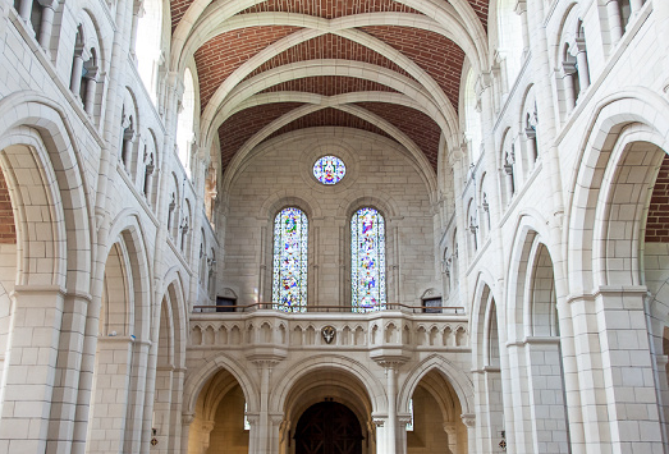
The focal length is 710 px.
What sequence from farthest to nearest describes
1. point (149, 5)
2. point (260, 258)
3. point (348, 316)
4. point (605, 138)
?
point (260, 258)
point (348, 316)
point (149, 5)
point (605, 138)

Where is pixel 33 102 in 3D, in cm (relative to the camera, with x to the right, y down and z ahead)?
(-407, -168, 958)

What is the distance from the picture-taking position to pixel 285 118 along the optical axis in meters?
25.2

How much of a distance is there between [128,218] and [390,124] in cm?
1357

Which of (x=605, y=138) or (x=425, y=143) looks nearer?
(x=605, y=138)

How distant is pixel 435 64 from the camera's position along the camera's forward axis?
2113 cm

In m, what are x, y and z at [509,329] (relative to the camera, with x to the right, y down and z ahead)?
(3.71, 2.17, 15.02)

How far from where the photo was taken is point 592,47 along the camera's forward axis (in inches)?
428

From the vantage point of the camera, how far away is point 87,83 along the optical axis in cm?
1233

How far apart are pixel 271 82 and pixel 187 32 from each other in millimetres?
5270

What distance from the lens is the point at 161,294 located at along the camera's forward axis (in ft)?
52.8

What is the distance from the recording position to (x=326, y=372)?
21313 mm

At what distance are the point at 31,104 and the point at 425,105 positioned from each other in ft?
48.8

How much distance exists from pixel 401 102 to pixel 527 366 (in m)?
11.8

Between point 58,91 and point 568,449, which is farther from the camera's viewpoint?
point 568,449

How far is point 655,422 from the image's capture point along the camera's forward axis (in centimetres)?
991

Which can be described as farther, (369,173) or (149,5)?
(369,173)

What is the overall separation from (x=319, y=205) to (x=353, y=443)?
848cm

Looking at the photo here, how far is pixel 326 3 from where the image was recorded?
1985 cm

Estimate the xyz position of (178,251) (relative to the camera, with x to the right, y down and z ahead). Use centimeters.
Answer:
(-409, 64, 1848)

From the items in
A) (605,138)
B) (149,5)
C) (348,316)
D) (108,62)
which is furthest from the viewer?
(348,316)

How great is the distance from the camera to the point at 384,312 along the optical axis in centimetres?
1955

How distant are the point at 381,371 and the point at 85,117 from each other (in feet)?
36.6
